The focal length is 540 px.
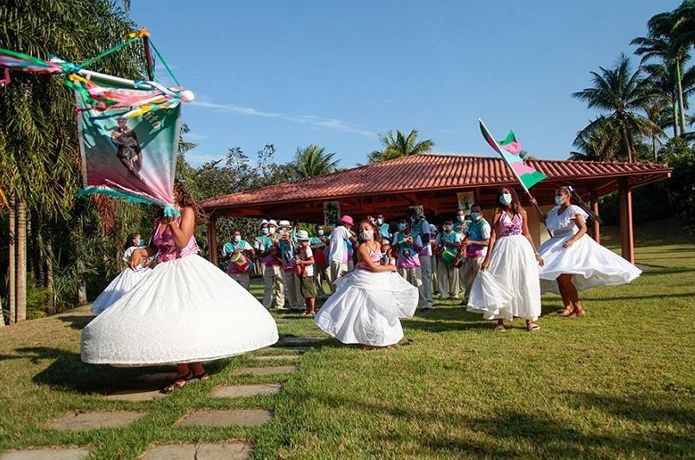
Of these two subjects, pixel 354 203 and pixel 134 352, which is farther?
pixel 354 203

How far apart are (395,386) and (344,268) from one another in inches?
279

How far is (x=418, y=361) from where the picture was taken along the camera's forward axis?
17.6ft

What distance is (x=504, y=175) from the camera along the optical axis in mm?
16625

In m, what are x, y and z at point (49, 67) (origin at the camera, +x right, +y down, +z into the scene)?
(-2.35, -1.28, 4.22)

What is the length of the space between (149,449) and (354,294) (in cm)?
343

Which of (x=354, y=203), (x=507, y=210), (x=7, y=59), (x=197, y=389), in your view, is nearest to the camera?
(x=7, y=59)

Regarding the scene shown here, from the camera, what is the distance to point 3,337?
9711 mm

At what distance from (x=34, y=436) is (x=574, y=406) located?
12.3 feet

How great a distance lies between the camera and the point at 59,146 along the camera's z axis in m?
12.9

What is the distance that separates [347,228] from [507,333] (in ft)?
14.7

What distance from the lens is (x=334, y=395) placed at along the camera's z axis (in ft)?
13.9

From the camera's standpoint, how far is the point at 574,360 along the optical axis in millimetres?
5137

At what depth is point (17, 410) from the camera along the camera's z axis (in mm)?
4324

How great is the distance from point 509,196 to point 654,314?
2760 mm

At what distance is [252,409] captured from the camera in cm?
416

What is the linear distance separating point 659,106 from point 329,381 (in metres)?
51.8

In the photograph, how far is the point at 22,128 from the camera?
11148 millimetres

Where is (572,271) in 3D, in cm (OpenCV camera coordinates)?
(329, 61, 781)

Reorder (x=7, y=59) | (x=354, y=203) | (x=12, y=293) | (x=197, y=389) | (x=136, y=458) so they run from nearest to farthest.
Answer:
(x=136, y=458)
(x=7, y=59)
(x=197, y=389)
(x=12, y=293)
(x=354, y=203)

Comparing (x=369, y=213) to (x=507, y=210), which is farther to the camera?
(x=369, y=213)

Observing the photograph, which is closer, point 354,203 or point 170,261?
point 170,261

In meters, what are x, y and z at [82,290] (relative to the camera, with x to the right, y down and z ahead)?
(-9.00, 2.06, 18.16)
